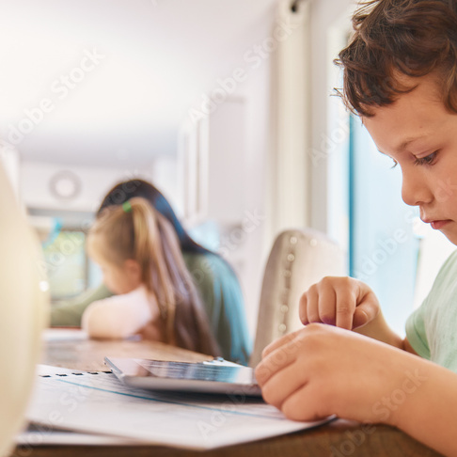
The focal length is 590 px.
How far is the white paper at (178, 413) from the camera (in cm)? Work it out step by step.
Endpoints: (37, 368), (328, 421)
True span ≈ 17.7 cm
Span in the image = √((328 − 37)² + (421 − 368)²) = 296 px
Depth = focal length × true span / span in the image = 590 × 17.7 / 296 = 35.3 cm
